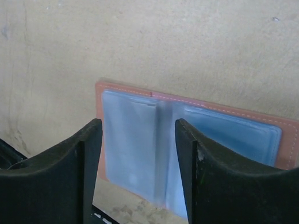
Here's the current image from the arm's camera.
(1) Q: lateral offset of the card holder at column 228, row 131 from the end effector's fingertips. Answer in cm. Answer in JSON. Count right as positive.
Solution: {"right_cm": 6.0}
